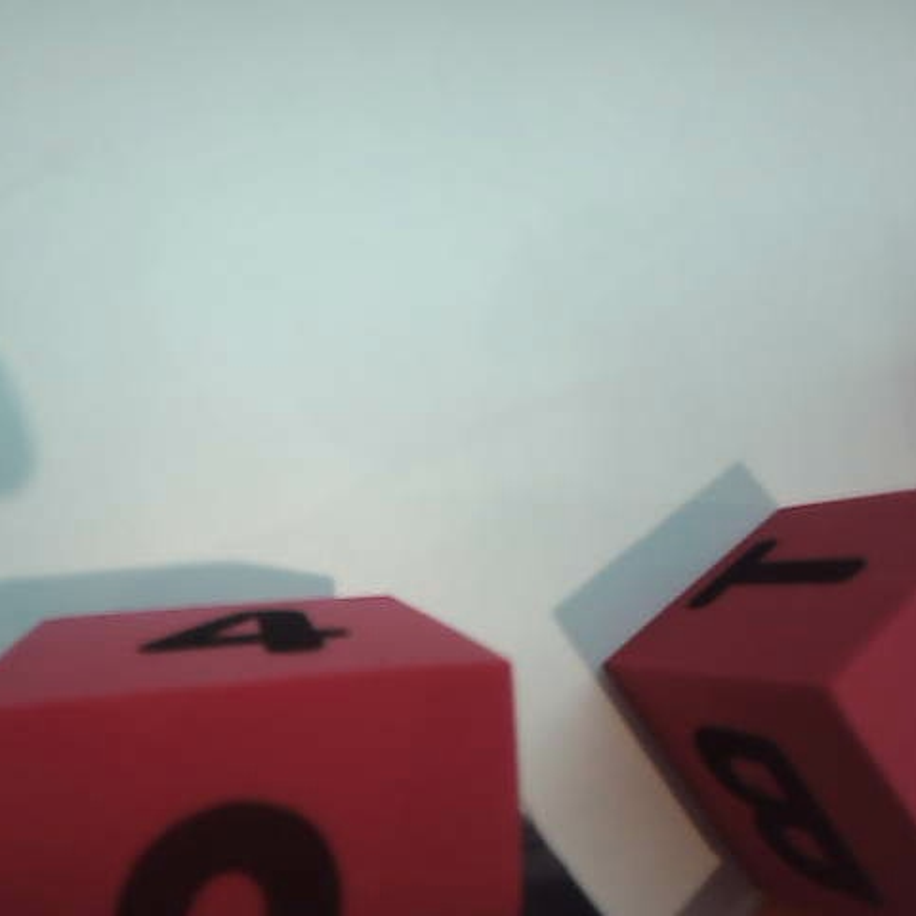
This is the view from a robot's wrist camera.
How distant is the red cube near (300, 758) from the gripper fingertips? About 0.023 m
